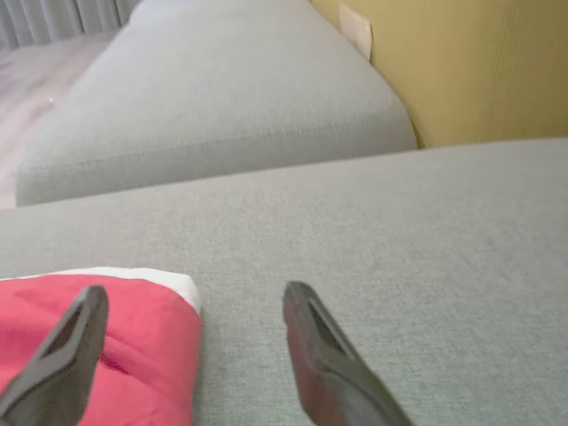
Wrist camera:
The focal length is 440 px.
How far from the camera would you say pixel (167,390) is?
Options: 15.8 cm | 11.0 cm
15.8 cm
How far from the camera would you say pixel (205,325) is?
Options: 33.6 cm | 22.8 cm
22.8 cm
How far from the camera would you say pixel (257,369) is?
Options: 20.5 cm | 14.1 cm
20.5 cm
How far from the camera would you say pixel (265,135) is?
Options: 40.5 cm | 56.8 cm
56.8 cm
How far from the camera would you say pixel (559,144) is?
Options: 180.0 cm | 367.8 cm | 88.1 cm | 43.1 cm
43.1 cm
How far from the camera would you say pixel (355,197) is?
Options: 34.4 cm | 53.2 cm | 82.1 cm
34.4 cm
